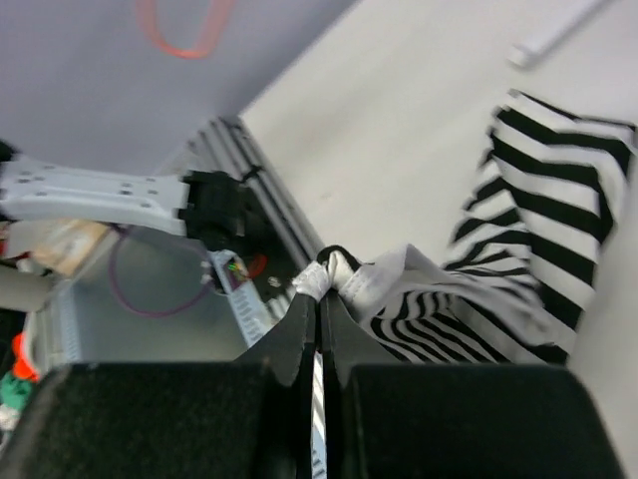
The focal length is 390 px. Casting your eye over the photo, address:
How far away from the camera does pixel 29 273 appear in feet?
2.782

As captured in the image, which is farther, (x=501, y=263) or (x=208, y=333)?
(x=208, y=333)

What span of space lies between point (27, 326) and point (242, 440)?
1.055 meters

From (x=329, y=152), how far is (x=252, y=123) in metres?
0.197

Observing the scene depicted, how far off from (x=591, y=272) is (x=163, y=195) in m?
0.450

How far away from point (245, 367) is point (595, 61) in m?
0.559

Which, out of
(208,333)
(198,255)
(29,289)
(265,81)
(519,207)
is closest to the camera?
(519,207)

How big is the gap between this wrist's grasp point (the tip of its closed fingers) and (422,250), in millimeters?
336

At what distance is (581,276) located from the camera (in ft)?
1.124

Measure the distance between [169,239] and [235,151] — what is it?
0.199 metres

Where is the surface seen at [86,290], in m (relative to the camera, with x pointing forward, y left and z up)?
(0.782, 0.479, -0.095)

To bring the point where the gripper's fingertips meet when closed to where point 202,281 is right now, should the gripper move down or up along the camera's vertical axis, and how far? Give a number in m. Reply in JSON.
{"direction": "down", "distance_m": 0.041}

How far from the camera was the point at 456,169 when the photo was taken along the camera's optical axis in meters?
0.478

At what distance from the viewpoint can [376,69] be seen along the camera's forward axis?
602 mm

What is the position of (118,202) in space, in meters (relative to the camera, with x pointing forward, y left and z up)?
(0.450, 0.237, 0.048)

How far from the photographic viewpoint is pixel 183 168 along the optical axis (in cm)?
75.6

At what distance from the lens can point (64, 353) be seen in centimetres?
74.7

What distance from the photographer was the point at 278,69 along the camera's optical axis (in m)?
0.747

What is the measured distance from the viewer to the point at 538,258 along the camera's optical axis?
1.226ft

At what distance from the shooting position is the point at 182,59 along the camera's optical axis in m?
0.655

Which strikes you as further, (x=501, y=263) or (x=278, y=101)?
(x=278, y=101)

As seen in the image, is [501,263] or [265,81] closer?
[501,263]

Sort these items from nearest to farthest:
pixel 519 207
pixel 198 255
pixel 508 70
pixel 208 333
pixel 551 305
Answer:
pixel 551 305
pixel 519 207
pixel 508 70
pixel 208 333
pixel 198 255

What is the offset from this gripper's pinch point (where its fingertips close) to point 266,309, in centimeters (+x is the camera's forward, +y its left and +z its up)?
(39.4, 7.6, -7.2)

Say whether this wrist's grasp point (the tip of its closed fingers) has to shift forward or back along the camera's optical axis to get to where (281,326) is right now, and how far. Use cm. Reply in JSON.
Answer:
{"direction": "back", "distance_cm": 4.6}

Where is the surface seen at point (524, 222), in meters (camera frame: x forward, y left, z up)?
(0.398, -0.207, 0.022)

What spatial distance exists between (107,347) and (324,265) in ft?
2.279
